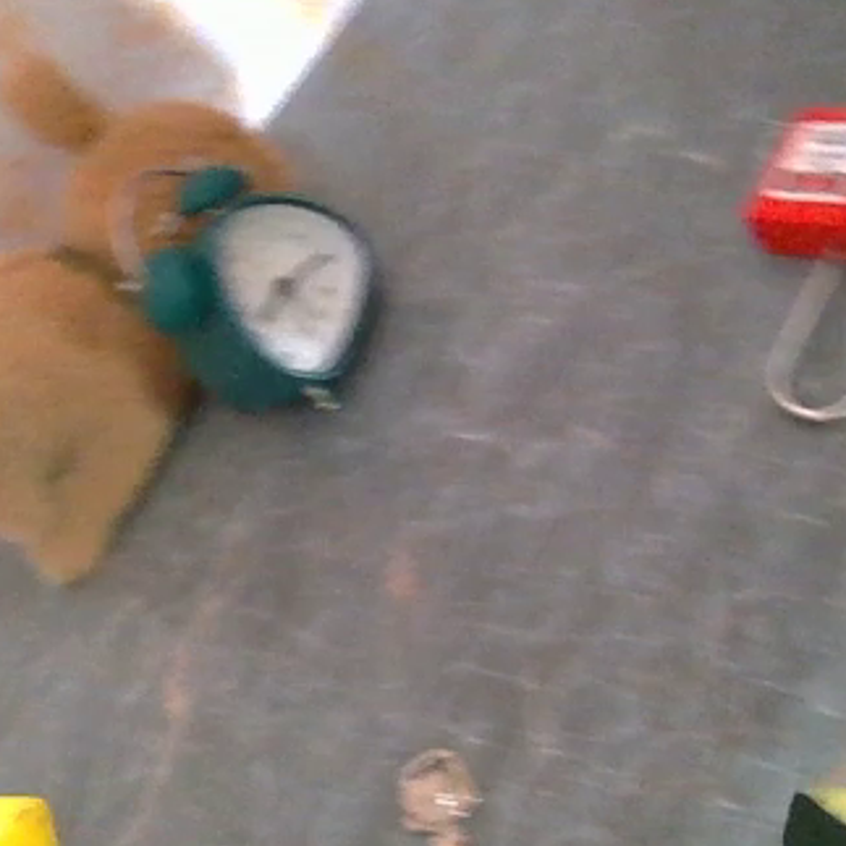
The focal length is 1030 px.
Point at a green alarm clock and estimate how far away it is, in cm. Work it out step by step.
Position in the image: (263, 305)
Edge pixels: (157, 249), (363, 346)
Size in the image = √((363 - 157)² + (346 - 249)²) = 228 px
Physical size ≈ 9.8 cm
Depth = focal length × physical size / size in the image = 1030 × 9.8 / 228 = 44.3 cm
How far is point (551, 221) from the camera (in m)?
0.42
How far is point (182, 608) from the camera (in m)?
0.44
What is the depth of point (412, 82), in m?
0.56
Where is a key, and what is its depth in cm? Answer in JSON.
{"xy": [438, 789], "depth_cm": 31.6}
